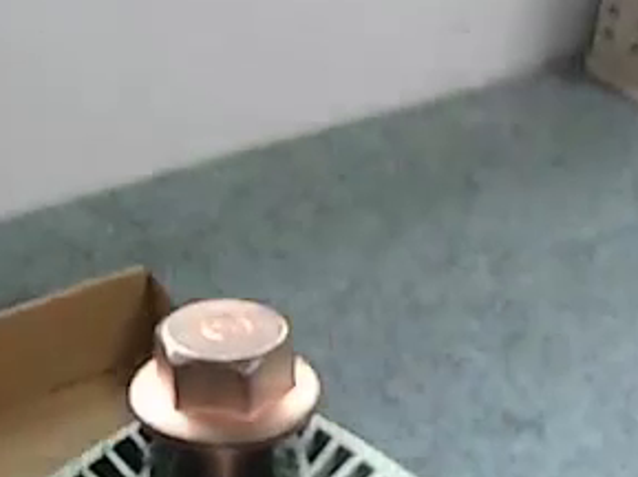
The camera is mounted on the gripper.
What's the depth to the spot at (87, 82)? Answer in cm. Approximately 52.5 cm.
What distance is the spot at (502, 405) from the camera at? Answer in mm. Around 451 mm.
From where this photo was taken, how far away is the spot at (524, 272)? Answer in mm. The depth is 528 mm.
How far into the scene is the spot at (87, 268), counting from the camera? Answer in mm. 510 mm, roughly.
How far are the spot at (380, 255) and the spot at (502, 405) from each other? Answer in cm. I'd say 11.6 cm.
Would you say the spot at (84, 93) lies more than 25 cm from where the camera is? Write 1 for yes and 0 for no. 1
